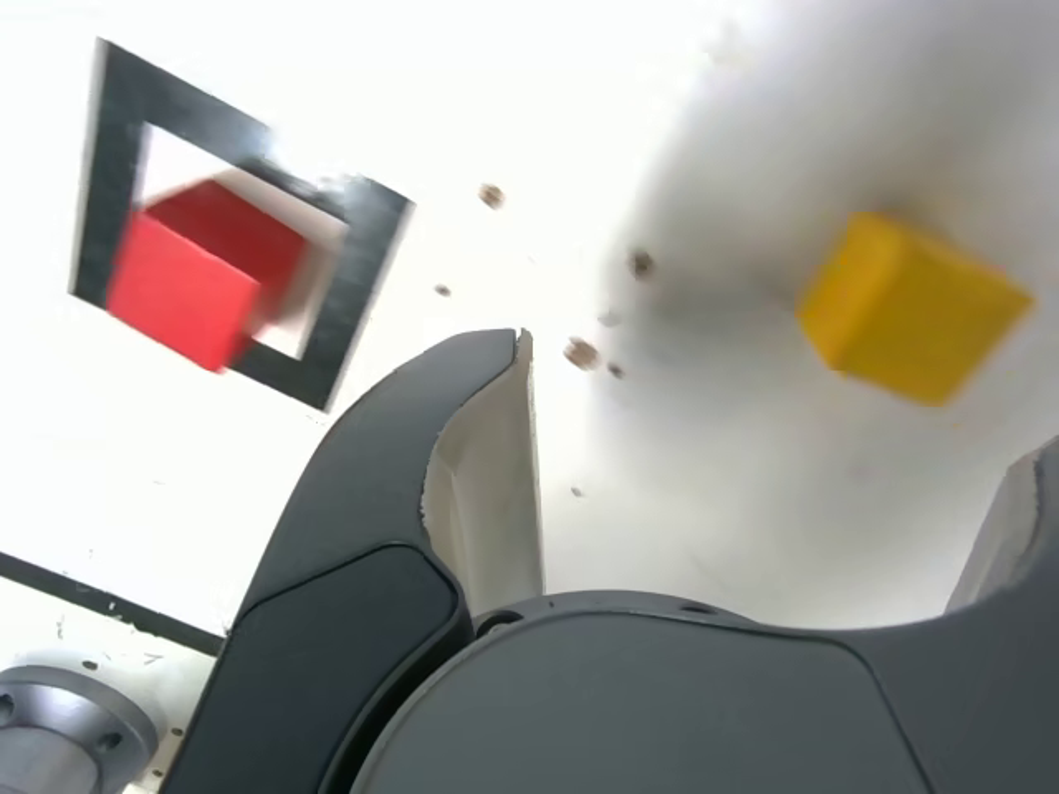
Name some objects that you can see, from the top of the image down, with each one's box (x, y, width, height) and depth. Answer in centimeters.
- red cube: [108, 180, 198, 191]; 19.1 cm
- yellow cube: [799, 213, 234, 192]; 17.9 cm
- round metal part: [0, 667, 159, 127]; 37.1 cm

